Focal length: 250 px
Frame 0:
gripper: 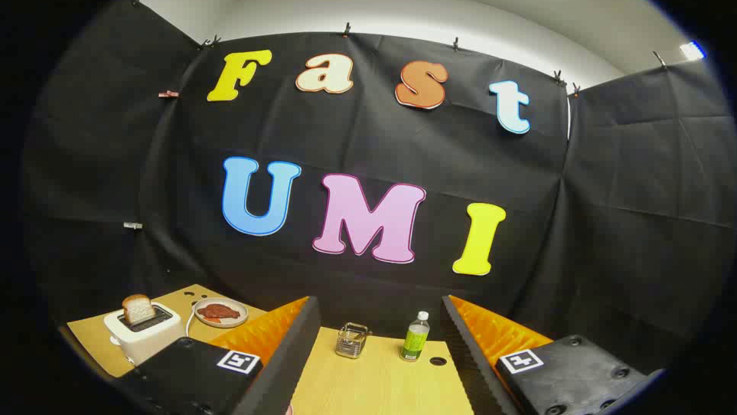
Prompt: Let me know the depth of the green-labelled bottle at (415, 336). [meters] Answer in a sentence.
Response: The estimated depth of the green-labelled bottle at (415, 336) from the camera is 0.599 m.

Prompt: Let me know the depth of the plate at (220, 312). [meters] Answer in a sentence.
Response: The range from the camera to the plate at (220, 312) is 0.692 m.

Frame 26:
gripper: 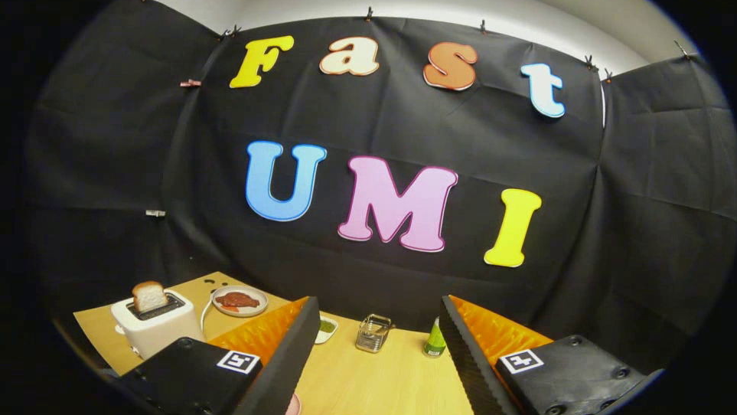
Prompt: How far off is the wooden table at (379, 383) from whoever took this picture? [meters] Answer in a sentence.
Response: In this image, the depth of the wooden table at (379, 383) is roughly 0.464 m.

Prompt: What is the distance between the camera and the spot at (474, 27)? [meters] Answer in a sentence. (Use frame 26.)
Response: Relative to the camera, the spot at (474, 27) sits at a depth of 0.691 m.

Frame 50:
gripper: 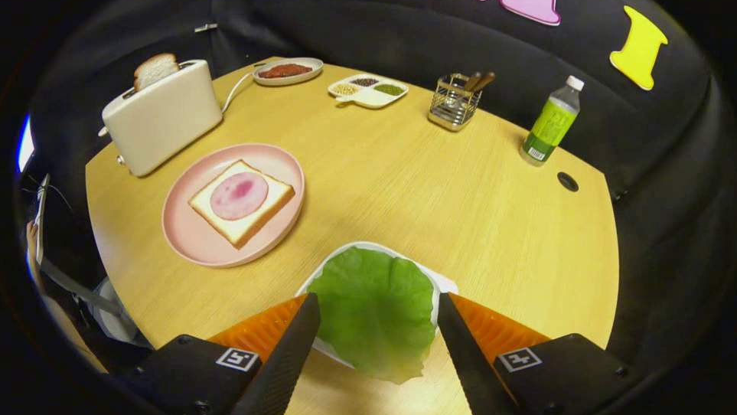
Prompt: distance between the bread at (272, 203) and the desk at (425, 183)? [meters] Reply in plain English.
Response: Straight-line distance, the bread at (272, 203) to the desk at (425, 183): 0.210 m.

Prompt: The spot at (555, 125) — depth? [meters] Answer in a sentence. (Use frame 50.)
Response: The range from the camera to the spot at (555, 125) is 0.315 m.

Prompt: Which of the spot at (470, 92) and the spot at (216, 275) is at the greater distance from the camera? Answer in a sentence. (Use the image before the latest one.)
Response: Of the spot at (470, 92) and the spot at (216, 275), the one sitting further away is the spot at (216, 275).

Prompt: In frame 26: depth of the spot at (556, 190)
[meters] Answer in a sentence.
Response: The depth of the spot at (556, 190) is 0.684 m.

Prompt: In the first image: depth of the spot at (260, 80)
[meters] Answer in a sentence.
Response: In camera coordinates, the spot at (260, 80) has a depth of 0.870 m.

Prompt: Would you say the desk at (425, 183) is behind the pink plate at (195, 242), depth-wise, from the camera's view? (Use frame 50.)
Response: yep

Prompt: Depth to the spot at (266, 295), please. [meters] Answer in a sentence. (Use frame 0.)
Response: The range from the camera to the spot at (266, 295) is 0.864 m.

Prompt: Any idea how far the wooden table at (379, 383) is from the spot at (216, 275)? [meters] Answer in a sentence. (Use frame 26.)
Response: distance from the wooden table at (379, 383) to the spot at (216, 275) is roughly 0.816 m

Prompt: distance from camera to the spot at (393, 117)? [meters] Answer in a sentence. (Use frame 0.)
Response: The spot at (393, 117) sits 0.833 m from the camera.

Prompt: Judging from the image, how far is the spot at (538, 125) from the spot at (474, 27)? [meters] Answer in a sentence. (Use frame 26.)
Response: distance from the spot at (538, 125) to the spot at (474, 27) is roughly 0.540 m

